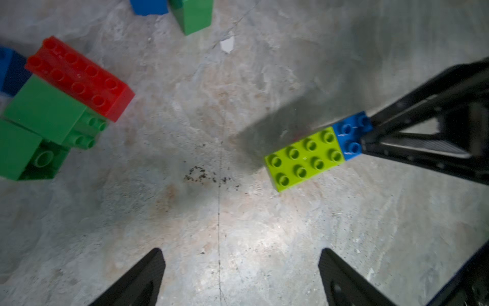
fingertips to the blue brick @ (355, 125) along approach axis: 3.2 inches
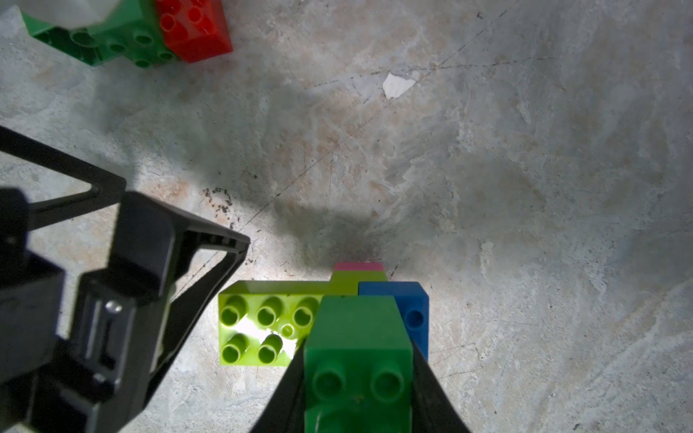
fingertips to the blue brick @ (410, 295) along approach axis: 0.9 inches
